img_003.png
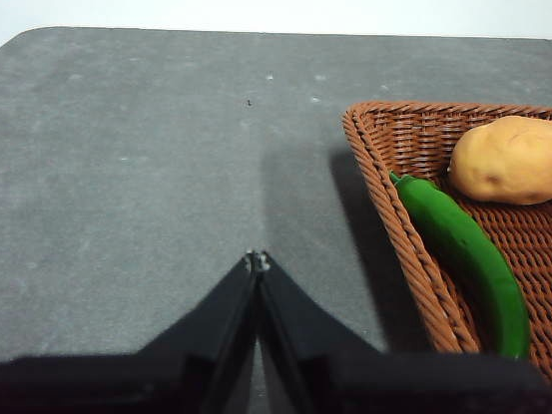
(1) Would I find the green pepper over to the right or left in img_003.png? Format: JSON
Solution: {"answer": "right"}
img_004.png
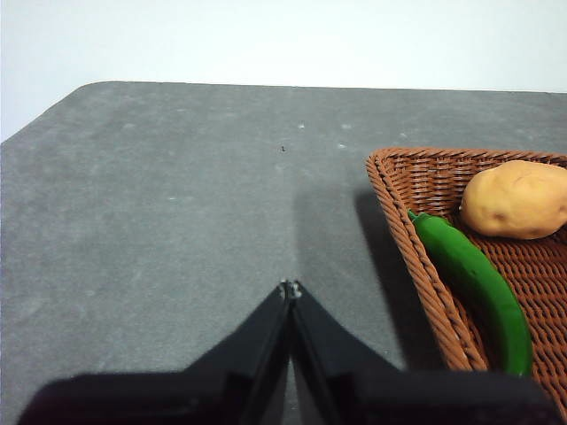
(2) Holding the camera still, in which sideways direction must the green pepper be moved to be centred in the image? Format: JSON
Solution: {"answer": "left"}
